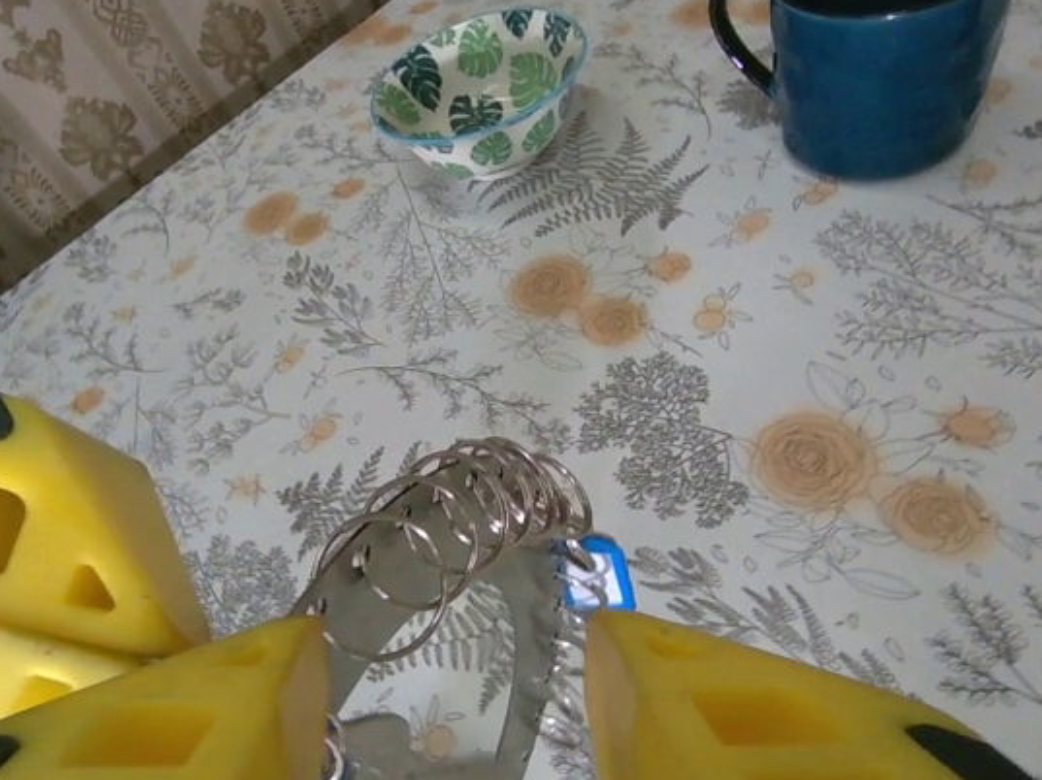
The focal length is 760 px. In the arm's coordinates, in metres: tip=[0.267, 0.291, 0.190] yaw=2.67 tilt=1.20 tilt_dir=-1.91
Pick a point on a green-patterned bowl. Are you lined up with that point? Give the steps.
Green-patterned bowl: at (474, 99)
Spot straight below the gripper: below the picture
Gap right in the picture ≈ -0.030 m
Gap up in the picture ≈ 0.399 m
Picture right, in the arm's axes = (cos(yaw), sin(yaw)) = (cos(2.67), sin(2.67)) = (-0.891, 0.454)
Picture up, in the arm's axes = (-sin(yaw), cos(yaw)) = (-0.454, -0.891)
Move = gap right × picture right + gap up × picture up = -0.030 × (-0.891, 0.454) + 0.399 × (-0.454, -0.891) = (-0.154, -0.369) m
New position = tip + move = (0.267, 0.291) + (-0.154, -0.369) = (0.113, -0.078) m
Length of the move = √((-0.154)² + (-0.369)²) = 0.400 m
Lined up (within 0.02 m)? 0.400 ≥ 0.02, so no
